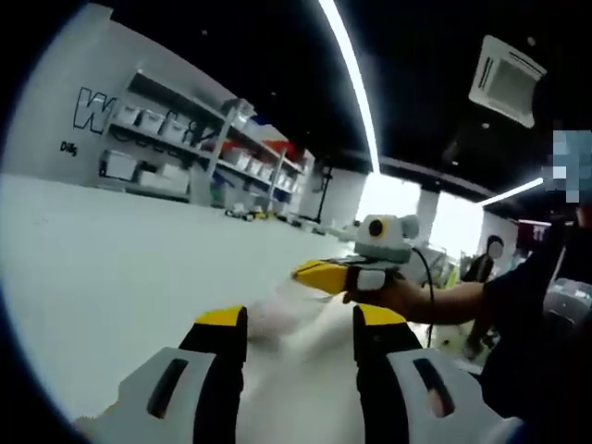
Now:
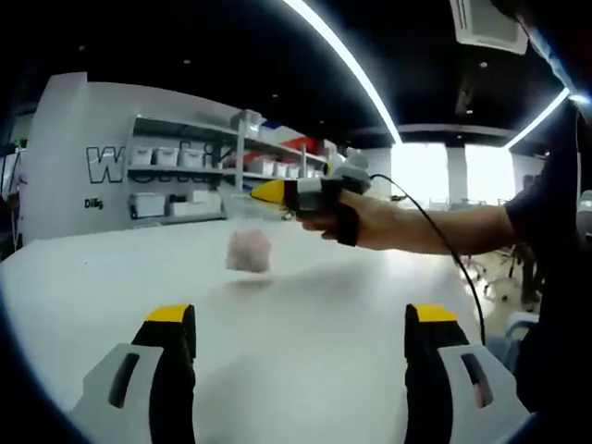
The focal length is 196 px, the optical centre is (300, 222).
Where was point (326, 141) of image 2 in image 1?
[306, 152]
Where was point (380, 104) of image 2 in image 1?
[371, 132]
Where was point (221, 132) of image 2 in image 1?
[210, 113]
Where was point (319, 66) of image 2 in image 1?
[326, 78]
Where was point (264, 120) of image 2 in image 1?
[254, 114]
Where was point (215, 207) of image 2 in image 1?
[182, 187]
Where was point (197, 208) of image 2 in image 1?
[164, 183]
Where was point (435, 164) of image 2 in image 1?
[406, 202]
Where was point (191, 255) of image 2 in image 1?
[145, 237]
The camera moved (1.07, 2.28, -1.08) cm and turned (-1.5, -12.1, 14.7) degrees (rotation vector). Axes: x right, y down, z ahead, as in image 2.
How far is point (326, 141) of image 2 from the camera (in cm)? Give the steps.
Same point in image 1: (306, 152)
Lens distortion: small
With the camera's turn undone = (306, 152) rotated by (1.5, 12.1, -14.7) degrees = (329, 140)
Parallax in x = 329 - 326 = 3 px, too small to triangulate
Estimated depth ≈ 490.6 cm
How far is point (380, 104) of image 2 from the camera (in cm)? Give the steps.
Same point in image 1: (371, 132)
Lens distortion: too large to triangulate
Estimated depth ≈ 268.7 cm
